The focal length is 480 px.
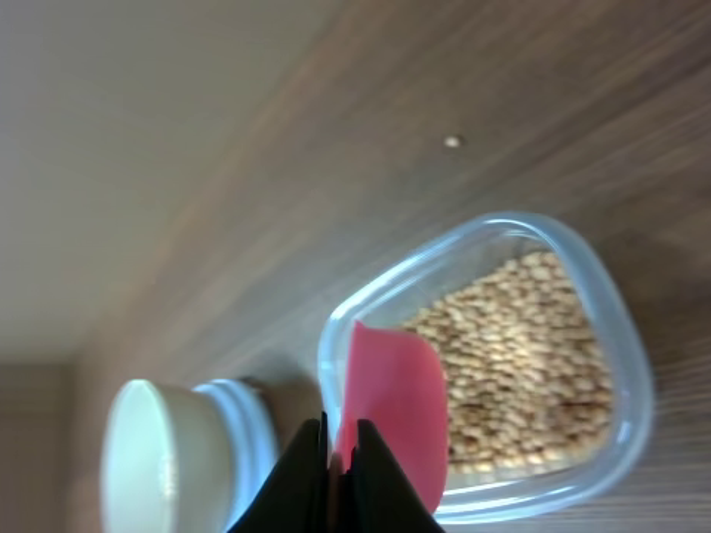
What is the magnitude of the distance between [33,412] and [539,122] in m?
1.166

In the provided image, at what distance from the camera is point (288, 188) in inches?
18.22

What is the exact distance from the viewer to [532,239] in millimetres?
212

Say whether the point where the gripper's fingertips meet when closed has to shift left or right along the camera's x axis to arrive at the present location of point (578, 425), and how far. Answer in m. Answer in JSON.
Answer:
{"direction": "right", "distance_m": 0.097}

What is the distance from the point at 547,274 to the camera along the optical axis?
0.734 ft

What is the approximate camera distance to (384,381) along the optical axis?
0.112 meters

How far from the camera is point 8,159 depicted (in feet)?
1.626

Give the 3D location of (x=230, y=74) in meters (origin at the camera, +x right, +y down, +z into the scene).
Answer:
(-0.124, -0.190, 0.469)

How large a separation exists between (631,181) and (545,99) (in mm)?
70

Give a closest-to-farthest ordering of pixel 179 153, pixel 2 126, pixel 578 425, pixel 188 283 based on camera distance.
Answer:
pixel 578 425 → pixel 2 126 → pixel 179 153 → pixel 188 283

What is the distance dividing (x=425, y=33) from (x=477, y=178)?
12.6cm

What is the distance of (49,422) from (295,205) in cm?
93.5

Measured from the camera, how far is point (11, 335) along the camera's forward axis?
2.889ft

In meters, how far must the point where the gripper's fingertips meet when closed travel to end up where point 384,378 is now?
0.022

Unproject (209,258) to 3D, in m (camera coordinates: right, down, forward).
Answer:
(-0.176, -0.010, 0.574)

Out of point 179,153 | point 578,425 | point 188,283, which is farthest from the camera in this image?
point 188,283

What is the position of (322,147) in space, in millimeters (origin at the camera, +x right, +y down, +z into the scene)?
(-30, -106, 428)

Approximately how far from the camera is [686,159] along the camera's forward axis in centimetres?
22.0

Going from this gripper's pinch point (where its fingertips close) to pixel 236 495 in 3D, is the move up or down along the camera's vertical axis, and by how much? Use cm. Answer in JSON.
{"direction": "down", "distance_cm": 15.5}

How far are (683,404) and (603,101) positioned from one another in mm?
151

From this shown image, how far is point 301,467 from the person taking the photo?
71 mm

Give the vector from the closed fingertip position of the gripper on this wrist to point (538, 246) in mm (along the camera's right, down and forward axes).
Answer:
(87, -44, 129)

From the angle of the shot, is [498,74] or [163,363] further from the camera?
[163,363]

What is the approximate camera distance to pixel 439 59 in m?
0.337

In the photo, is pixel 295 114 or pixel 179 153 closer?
pixel 295 114

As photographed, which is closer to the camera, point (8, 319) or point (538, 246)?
point (538, 246)

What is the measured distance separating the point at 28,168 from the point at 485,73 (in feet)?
1.603
